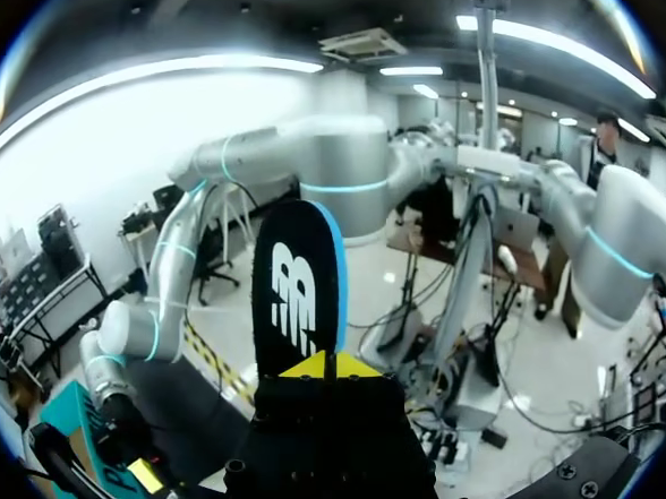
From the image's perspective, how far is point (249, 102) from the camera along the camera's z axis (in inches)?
118.62

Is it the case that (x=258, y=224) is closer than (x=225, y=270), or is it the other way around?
(x=225, y=270)

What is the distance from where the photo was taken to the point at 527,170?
0.441m

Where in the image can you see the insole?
(297,290)

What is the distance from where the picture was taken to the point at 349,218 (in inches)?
11.89

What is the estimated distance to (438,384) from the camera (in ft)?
3.162

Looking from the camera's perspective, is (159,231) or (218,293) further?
(218,293)

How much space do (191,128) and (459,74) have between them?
5.609 meters

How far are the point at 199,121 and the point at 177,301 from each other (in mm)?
3135

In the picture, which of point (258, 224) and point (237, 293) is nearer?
point (237, 293)

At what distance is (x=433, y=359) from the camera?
94.6 centimetres

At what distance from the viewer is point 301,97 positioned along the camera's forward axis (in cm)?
380.4

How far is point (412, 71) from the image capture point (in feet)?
11.616

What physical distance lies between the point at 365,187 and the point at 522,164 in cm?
53.2

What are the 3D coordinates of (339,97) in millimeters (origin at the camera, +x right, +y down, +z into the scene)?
(121, -3077, 4140)

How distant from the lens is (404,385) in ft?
3.410

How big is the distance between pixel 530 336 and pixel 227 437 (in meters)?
2.007

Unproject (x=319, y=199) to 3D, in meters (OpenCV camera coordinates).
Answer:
(-0.016, -0.062, 0.295)
